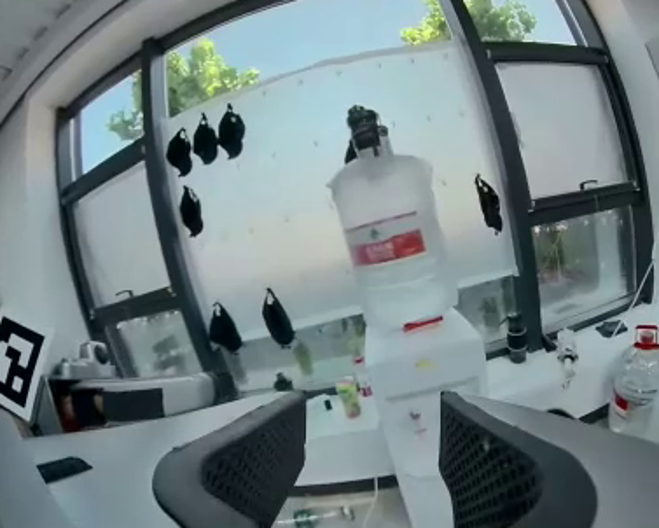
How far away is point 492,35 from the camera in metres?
0.958

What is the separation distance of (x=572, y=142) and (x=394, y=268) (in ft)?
4.164

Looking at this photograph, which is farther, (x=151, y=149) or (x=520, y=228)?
(x=151, y=149)

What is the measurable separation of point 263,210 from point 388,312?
2.836 ft

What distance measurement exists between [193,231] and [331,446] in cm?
120.2

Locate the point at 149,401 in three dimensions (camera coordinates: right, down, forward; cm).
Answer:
(-11.5, 8.4, 14.2)

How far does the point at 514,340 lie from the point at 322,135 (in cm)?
130.8

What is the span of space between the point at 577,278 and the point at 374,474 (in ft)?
4.775

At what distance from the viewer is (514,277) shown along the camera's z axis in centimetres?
109.4

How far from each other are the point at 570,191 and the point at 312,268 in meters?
1.345

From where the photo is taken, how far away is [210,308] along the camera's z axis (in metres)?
1.358

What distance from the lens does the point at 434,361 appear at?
22.53 inches

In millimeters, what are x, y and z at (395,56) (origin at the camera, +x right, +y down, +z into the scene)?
(294, -1020, 1077)

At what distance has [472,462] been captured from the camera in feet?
0.203

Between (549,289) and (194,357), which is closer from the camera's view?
(549,289)

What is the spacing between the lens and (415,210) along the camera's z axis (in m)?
0.586

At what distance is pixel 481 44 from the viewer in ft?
3.042

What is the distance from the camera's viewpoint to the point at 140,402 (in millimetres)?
140

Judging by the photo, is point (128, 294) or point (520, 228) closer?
point (520, 228)

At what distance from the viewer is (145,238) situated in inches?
52.14

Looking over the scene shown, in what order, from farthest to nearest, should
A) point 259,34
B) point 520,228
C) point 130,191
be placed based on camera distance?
point 130,191 → point 259,34 → point 520,228

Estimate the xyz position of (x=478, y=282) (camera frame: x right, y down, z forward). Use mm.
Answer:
(702, 87, 1132)

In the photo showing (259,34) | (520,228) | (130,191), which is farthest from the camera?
(130,191)
